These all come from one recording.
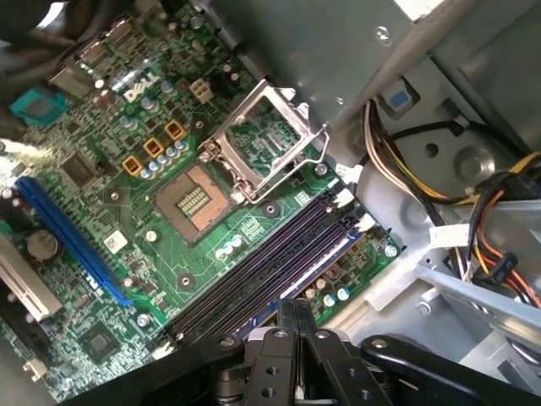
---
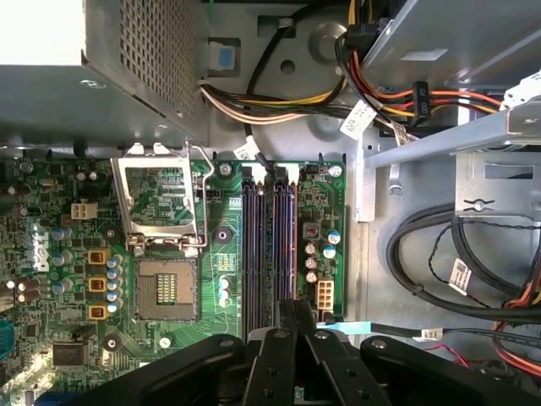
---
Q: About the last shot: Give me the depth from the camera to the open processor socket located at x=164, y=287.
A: 22.2cm
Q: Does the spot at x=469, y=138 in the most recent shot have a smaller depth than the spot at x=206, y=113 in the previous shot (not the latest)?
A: yep
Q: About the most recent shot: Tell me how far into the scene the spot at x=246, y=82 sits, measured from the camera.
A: 22.7cm
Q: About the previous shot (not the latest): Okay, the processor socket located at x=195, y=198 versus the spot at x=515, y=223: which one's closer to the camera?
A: the spot at x=515, y=223
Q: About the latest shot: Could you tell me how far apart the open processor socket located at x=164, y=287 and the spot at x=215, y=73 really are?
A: 14.8cm
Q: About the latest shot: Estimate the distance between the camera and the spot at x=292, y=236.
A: 19.5cm
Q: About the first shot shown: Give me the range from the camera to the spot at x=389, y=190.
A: 23.5cm
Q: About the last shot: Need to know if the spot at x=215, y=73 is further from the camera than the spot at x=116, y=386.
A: yep
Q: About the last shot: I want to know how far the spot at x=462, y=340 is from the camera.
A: 23.5cm
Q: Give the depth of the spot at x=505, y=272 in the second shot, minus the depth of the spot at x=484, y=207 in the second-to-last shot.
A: 5.3cm
